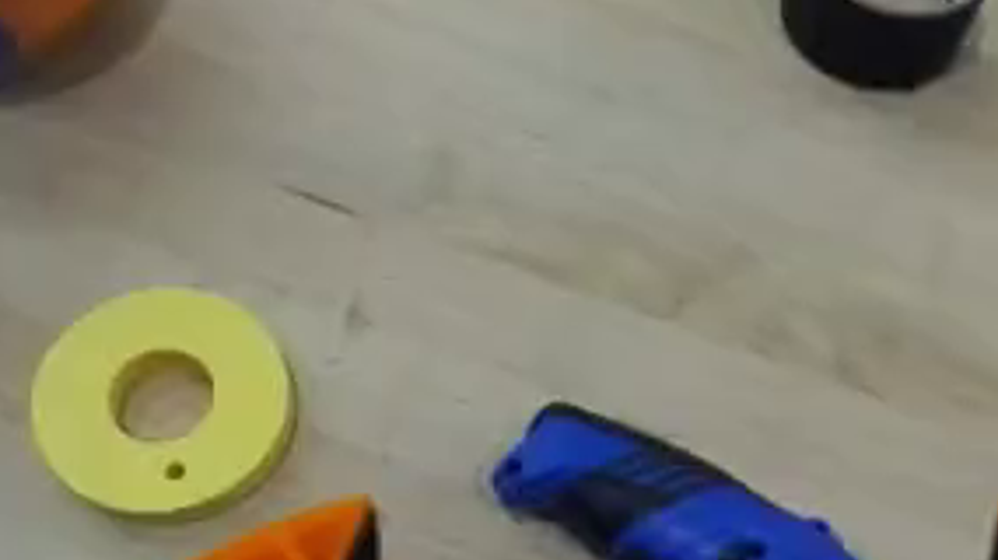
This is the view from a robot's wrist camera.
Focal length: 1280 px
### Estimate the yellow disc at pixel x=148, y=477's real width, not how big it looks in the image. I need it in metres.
0.090

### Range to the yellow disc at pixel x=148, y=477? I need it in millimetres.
448

